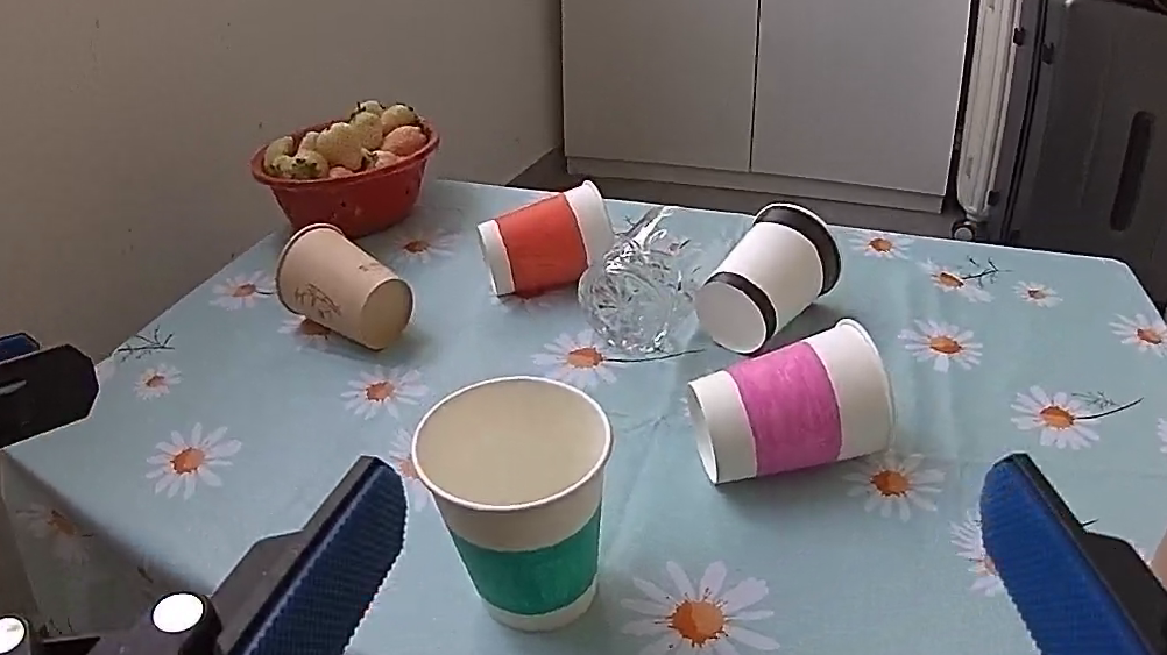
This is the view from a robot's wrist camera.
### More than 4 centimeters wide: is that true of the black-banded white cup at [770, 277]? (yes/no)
yes

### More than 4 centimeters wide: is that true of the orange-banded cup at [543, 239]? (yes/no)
yes

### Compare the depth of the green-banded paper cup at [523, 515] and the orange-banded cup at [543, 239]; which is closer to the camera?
green-banded paper cup

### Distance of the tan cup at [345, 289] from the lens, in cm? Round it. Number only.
44

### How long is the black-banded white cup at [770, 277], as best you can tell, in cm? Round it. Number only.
11

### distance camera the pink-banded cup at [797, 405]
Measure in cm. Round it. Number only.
34

